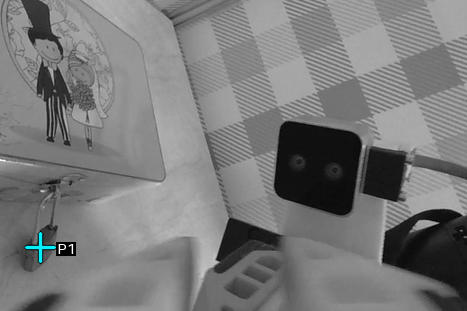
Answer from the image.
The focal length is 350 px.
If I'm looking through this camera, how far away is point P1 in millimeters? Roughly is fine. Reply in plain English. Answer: Point P1 has a depth from the camera of 276 mm.
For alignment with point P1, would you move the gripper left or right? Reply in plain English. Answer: With the gripper as reference, point P1 sits to the left.
